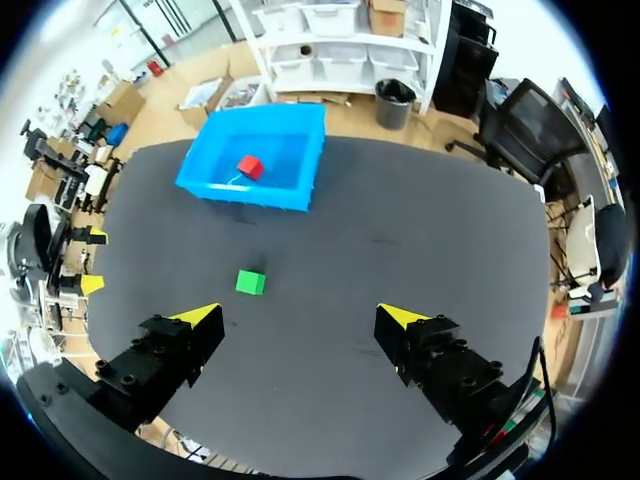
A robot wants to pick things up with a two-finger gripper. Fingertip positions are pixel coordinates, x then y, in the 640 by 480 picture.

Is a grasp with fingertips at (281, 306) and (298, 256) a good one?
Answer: No

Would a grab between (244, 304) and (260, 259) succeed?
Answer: Yes

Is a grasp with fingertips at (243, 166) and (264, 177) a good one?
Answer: Yes

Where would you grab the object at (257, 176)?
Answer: [[232, 175], [276, 163]]

